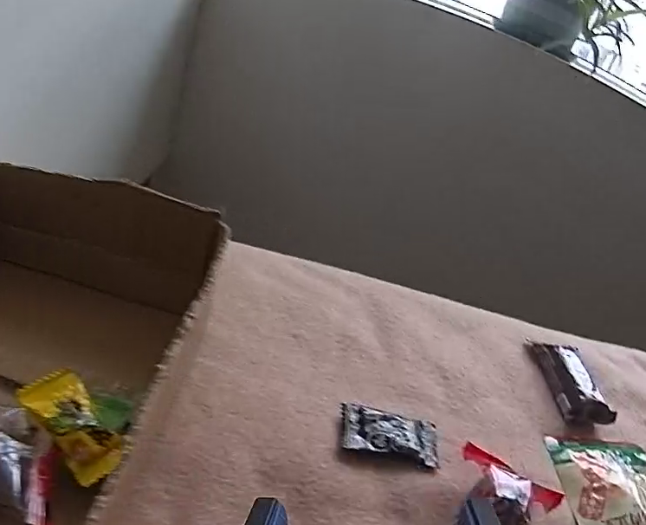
Input: When you look at this photo, can you tell me which of the two, the spot at pixel 322,157 or the spot at pixel 243,498, is positioned farther away from the camera that took it?
Output: spot at pixel 322,157
Input: When you look at this photo, can you tell me which of the two, the spot at pixel 133,4 or the spot at pixel 288,268, is positioned farther away from the camera that took it?
Output: spot at pixel 133,4
Input: When you look at this photo, can you tell me which of the two, the spot at pixel 285,230 or the spot at pixel 417,406, is positioned farther away from the camera that took it?
Output: spot at pixel 285,230
Input: is the spot at pixel 45,369 further away than 30 centimeters from cam
Output: no
Input: What's the straight distance from the spot at pixel 417,406 over to the spot at pixel 285,230 (centimeters)? Roughly is fine.
Output: 56
Input: What's the spatial distance between the spot at pixel 243,498 and the spot at pixel 322,157 (centimeters)? Roughly is fine.
Output: 60
